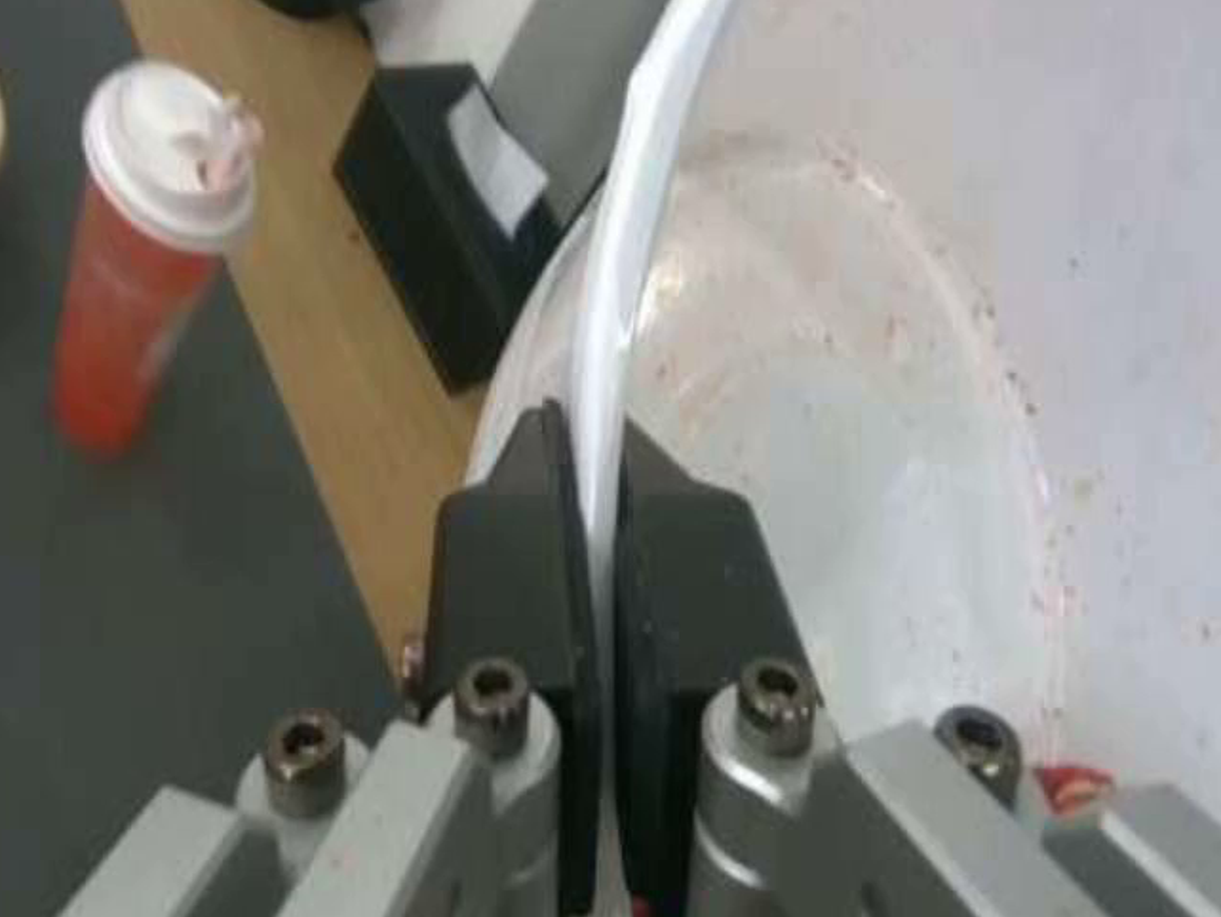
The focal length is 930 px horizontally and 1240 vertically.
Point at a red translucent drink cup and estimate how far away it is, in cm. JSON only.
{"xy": [170, 181], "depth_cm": 46.1}
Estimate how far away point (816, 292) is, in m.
0.201
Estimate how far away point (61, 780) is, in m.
0.509
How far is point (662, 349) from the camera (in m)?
0.185
